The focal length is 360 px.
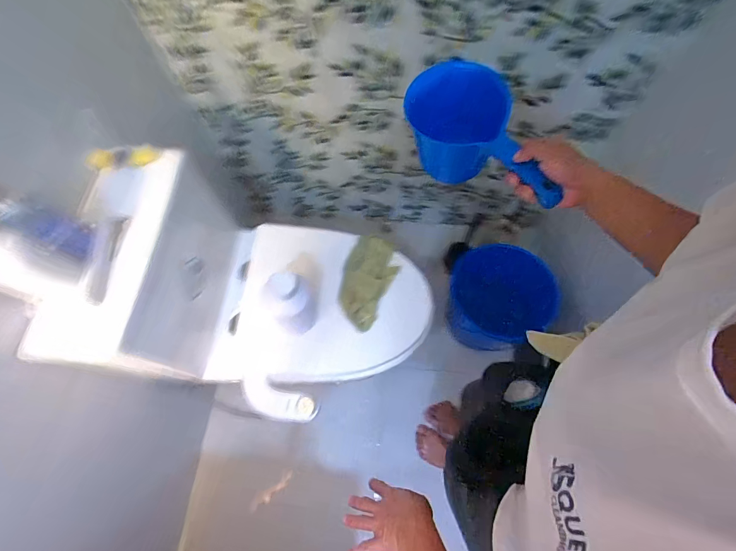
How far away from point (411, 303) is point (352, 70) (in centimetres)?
59.1

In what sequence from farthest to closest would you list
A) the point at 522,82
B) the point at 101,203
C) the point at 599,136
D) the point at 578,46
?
1. the point at 599,136
2. the point at 522,82
3. the point at 578,46
4. the point at 101,203

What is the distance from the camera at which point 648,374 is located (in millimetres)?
214

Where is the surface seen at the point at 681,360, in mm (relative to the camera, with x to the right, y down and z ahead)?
(164, 45, 188)

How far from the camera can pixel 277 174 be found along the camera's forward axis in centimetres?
127.2

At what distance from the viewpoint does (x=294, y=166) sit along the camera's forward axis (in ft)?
4.045

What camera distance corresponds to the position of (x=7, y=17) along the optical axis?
32.04 inches

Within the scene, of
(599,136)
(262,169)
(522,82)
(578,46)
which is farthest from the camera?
(262,169)

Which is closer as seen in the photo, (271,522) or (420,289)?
(420,289)

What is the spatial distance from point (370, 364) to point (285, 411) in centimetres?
21.8

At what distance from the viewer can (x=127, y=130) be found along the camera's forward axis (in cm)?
107.4

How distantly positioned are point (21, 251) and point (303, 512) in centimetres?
124.3

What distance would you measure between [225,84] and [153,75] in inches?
7.24

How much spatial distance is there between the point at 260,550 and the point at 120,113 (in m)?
1.430

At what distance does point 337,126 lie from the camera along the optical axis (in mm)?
1046

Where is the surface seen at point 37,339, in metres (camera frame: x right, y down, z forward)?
(-0.517, 0.100, 0.562)

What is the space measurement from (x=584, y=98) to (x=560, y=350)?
28.08 inches

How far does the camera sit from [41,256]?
0.520m

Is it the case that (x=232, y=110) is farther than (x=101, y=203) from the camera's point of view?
Yes

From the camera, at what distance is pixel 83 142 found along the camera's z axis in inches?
42.46

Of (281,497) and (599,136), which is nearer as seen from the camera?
(599,136)

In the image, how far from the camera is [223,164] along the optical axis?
1226mm

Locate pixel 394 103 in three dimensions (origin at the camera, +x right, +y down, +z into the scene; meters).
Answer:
(0.071, -0.454, 0.947)
